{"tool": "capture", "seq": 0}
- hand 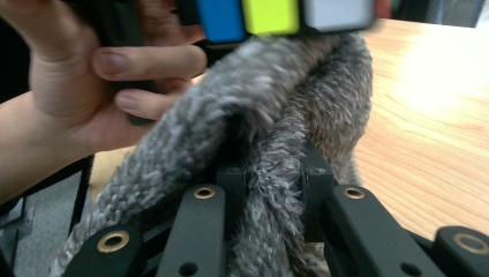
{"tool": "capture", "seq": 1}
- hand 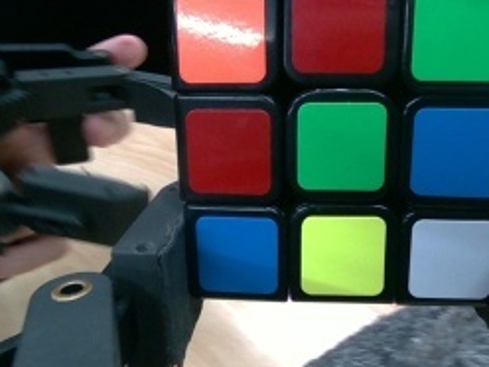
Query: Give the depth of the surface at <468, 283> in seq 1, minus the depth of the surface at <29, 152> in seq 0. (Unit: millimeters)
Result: -105
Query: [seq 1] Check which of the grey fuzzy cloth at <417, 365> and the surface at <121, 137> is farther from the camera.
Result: surface at <121, 137>
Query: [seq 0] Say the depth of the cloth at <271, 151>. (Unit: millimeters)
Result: 79
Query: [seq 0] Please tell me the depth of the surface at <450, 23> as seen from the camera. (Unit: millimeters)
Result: 1434
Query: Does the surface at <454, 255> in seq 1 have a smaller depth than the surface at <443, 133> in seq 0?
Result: yes
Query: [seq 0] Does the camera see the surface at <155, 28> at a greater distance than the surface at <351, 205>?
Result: yes
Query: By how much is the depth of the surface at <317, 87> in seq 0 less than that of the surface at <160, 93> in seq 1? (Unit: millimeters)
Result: 116
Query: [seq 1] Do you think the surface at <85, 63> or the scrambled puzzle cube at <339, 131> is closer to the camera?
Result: scrambled puzzle cube at <339, 131>
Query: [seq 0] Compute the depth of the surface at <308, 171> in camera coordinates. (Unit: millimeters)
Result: 73
